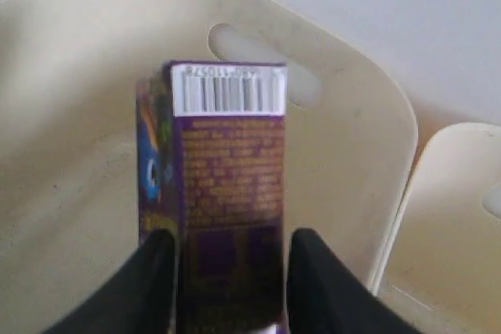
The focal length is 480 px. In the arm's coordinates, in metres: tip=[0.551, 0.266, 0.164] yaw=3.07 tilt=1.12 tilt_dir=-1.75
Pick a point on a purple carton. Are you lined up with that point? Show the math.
Purple carton: at (229, 174)
Going straight down, the gripper lands at: (235, 262)
Error right in the image ≈ -0.007 m
Error up in the image ≈ 0.006 m
Image right, in the arm's axes = (cos(yaw), sin(yaw)) = (cos(3.07), sin(3.07)) = (-0.997, 0.072)
Image up, in the arm's axes = (-sin(yaw), cos(yaw)) = (-0.072, -0.997)
Move = error right × image right + error up × image up = -0.007 × (-0.997, 0.072) + 0.006 × (-0.072, -0.997) = (0.007, -0.006) m
New position = tip + move = (0.551, 0.266) + (0.007, -0.006) = (0.558, 0.260) m
Distance to move = √(0.007² + (-0.006)²) = 0.009 m
Lined up (within 0.02 m)? 0.009 < 0.02, so yes
